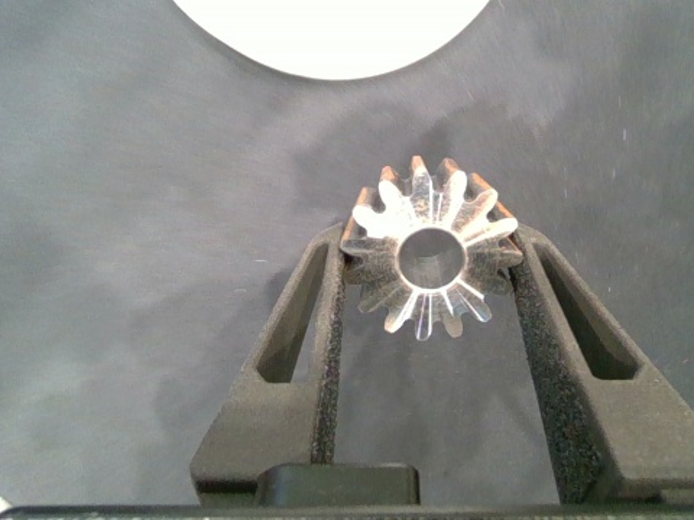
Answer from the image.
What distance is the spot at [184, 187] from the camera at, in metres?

0.190 m

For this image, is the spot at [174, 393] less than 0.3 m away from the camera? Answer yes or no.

Yes

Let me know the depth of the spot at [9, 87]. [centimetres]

18.9 cm

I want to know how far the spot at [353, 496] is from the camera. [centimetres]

5.8 cm

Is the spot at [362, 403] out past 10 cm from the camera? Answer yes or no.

Yes

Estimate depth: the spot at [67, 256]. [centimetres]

20.2 cm

